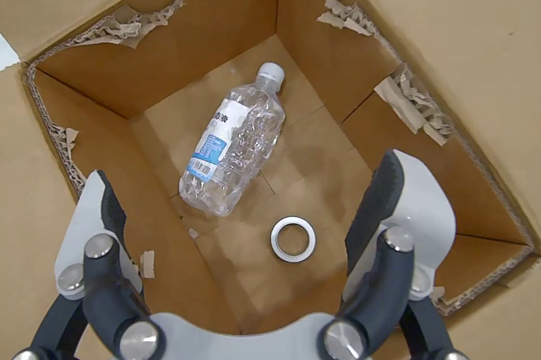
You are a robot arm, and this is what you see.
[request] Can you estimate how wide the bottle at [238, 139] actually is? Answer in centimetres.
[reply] 7.6
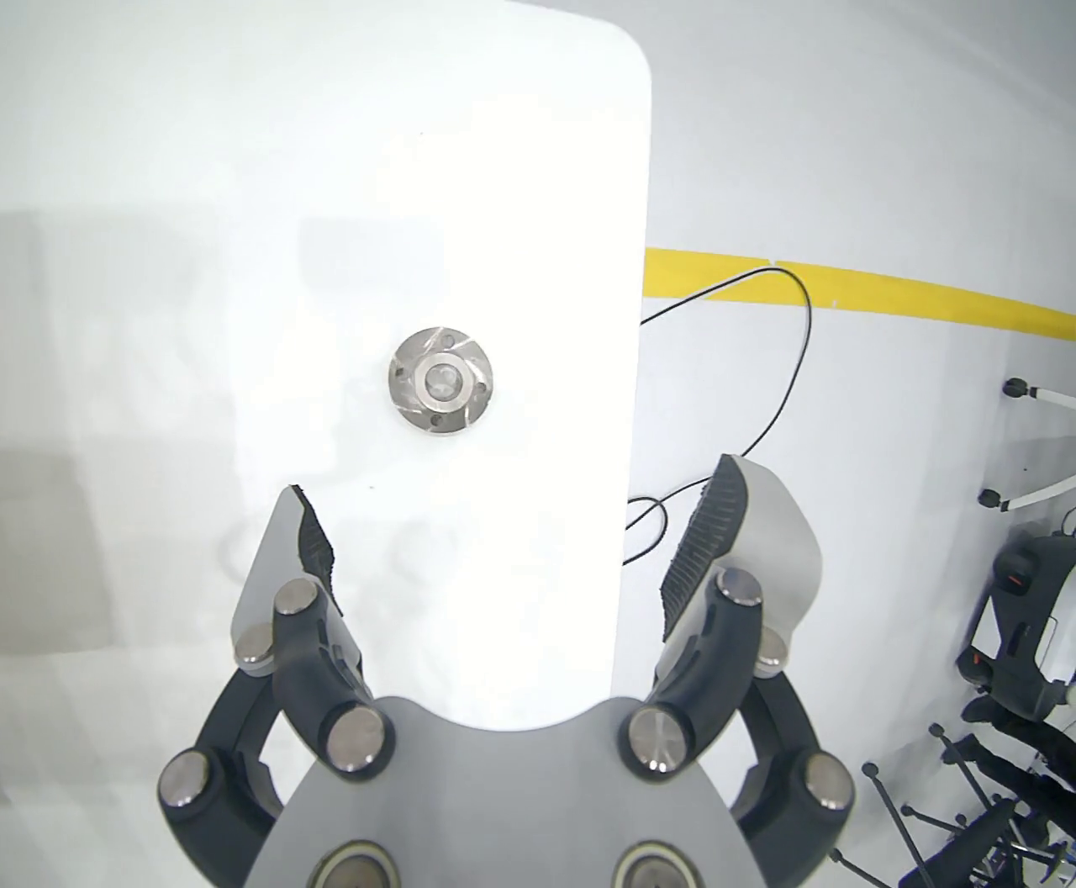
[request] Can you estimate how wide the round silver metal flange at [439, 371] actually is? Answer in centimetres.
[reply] 5.6
